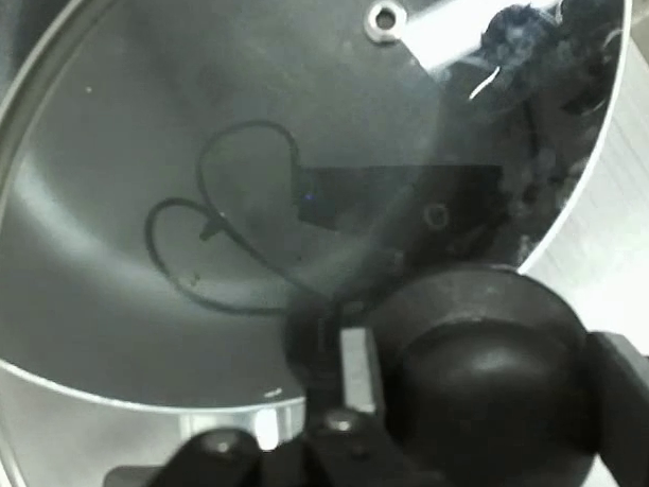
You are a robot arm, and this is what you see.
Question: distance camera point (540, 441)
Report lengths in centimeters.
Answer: Looks like 15 centimeters.

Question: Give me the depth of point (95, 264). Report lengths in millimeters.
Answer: 209 millimeters from the camera.

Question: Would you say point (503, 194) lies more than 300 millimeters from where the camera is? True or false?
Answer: false

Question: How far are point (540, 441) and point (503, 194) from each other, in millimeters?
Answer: 84 millimeters or so.

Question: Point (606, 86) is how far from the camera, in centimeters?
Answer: It's 21 centimeters away.

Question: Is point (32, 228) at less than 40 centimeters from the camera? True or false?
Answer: true

